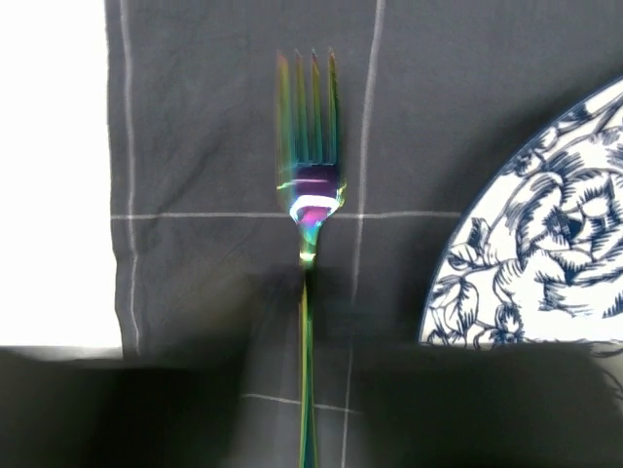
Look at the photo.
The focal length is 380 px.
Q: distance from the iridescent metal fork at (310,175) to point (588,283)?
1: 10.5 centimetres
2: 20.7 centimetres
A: 1
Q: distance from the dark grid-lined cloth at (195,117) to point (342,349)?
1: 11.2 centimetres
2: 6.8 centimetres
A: 1
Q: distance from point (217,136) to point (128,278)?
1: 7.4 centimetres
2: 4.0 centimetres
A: 1
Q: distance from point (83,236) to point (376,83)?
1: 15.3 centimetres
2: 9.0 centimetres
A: 1
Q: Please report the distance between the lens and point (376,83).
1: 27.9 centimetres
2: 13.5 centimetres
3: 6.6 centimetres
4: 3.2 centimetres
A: 2
